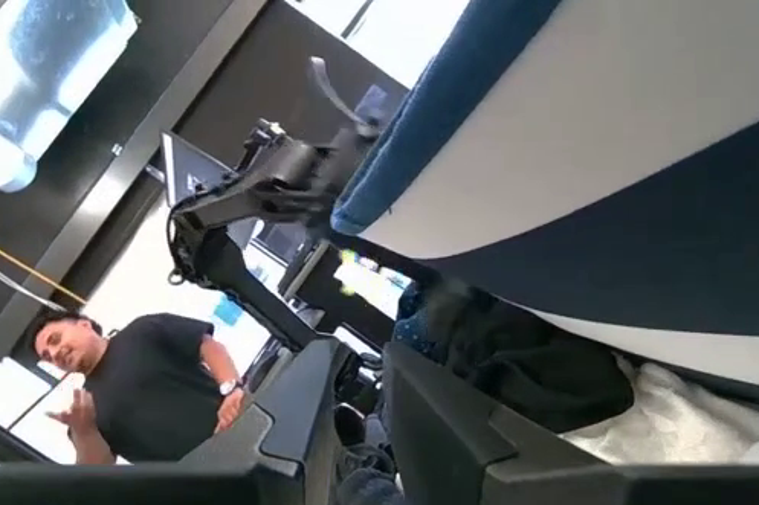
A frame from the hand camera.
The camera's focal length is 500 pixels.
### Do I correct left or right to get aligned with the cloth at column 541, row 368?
right

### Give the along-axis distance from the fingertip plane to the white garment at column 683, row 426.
10.7 centimetres

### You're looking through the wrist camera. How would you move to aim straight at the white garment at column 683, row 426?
right 17.4 centimetres, down 10.0 centimetres

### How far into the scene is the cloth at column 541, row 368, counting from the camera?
30.7 centimetres

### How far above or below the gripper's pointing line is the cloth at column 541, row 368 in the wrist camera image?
down 10.6 centimetres

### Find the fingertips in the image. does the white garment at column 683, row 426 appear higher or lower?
lower

